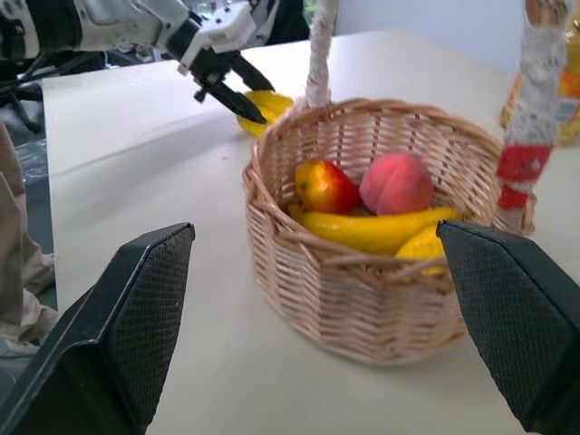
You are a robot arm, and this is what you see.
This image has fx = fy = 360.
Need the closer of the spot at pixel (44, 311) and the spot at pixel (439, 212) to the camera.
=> The spot at pixel (439, 212)
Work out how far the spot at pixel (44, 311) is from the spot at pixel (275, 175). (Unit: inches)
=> 37.2 inches
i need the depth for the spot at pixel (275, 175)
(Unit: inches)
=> 11.5 inches
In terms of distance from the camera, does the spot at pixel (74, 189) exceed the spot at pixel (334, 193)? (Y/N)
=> Y
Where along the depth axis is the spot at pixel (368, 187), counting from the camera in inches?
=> 12.4 inches
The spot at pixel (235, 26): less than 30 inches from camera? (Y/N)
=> Y
